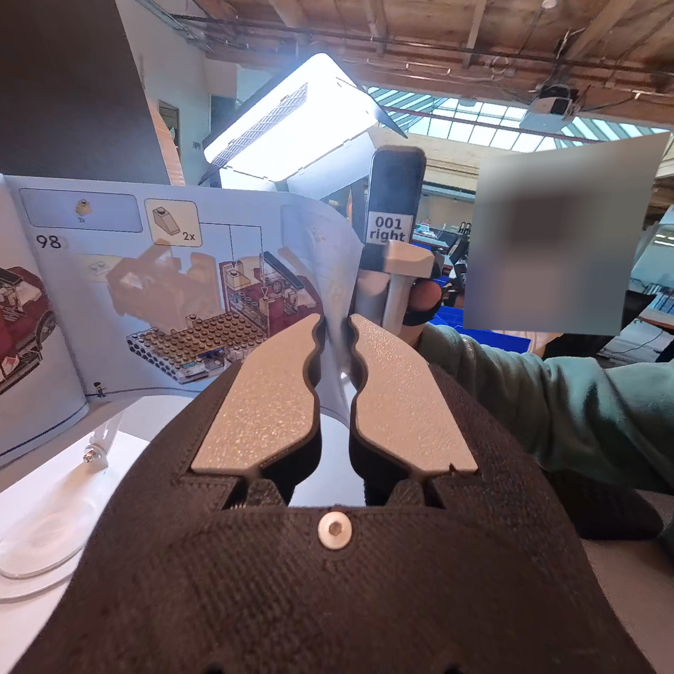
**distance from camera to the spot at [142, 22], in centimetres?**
376.5

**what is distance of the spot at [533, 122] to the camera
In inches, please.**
149.8

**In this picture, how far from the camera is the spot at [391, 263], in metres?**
0.131

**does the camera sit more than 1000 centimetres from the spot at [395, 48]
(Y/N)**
N

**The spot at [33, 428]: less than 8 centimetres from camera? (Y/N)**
N

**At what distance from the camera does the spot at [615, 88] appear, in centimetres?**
364.3

